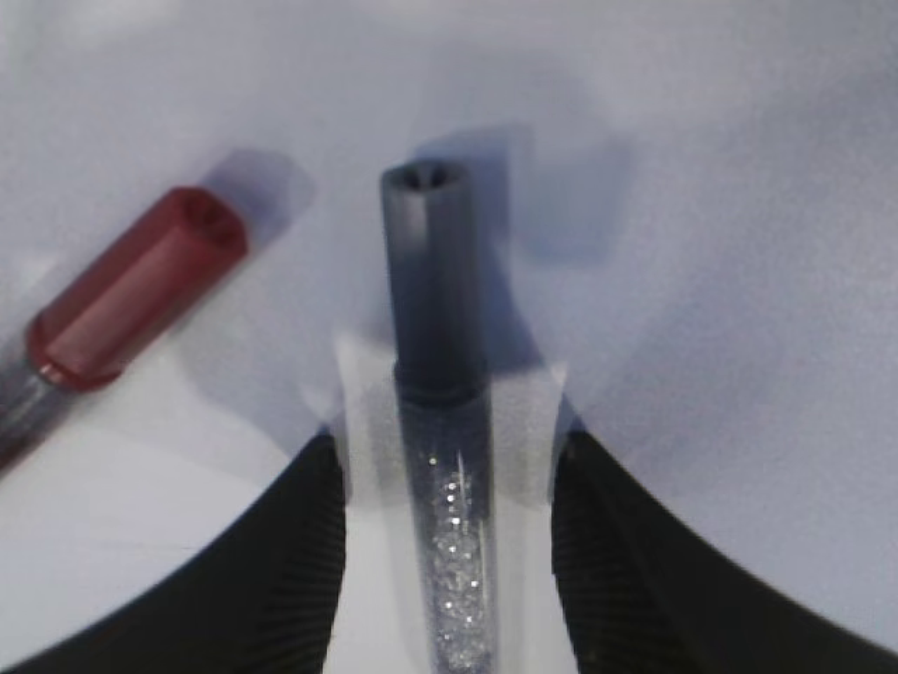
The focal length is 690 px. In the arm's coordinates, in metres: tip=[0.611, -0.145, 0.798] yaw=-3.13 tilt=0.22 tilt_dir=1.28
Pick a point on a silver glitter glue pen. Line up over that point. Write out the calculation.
Silver glitter glue pen: pixel (442, 423)
Spot straight below the gripper: (445, 455)
Gap right in the image ≈ 0.000 m
Gap up in the image ≈ 0.021 m
Image right, in the arm's axes = (cos(yaw), sin(yaw)) = (cos(-3.13), sin(-3.13)) = (-1.000, -0.012)
Image up, in the arm's axes = (-sin(yaw), cos(yaw)) = (0.012, -1.000)
Move = gap right × image right + gap up × image up = 0.000 × (-1.000, -0.012) + 0.021 × (0.012, -1.000) = (0.000, -0.021) m
Target = tip + move = (0.611, -0.145) + (0.000, -0.021) = (0.611, -0.166) m
Length of the move = √(0.000² + (-0.021)²) = 0.021 m
Lined up before moving (within 0.02 m)? 0.021 ≥ 0.02, so no
